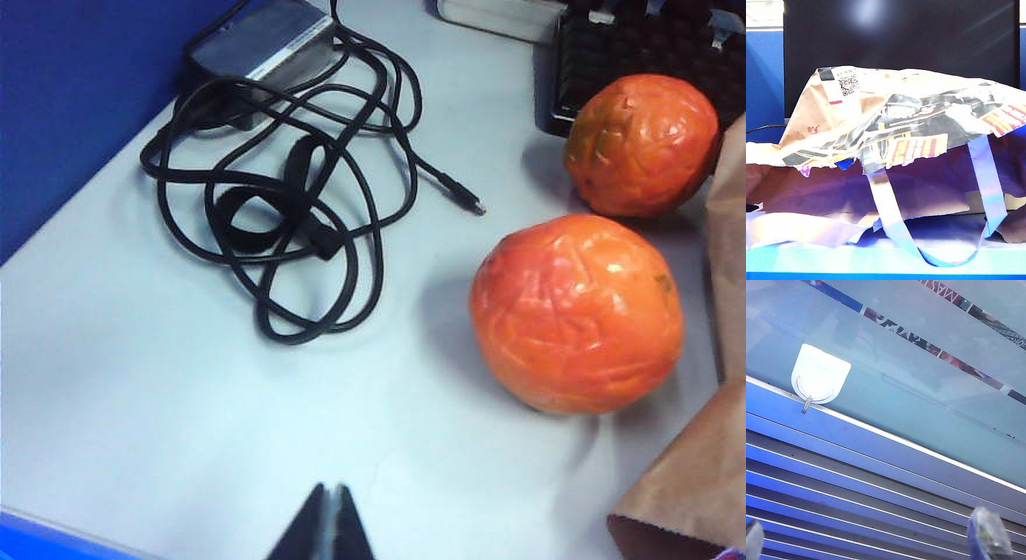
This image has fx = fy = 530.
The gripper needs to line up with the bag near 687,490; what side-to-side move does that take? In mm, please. right: 100 mm
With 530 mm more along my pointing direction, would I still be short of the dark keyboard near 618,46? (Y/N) N
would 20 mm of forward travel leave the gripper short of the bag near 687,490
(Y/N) Y
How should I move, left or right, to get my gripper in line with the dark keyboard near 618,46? right
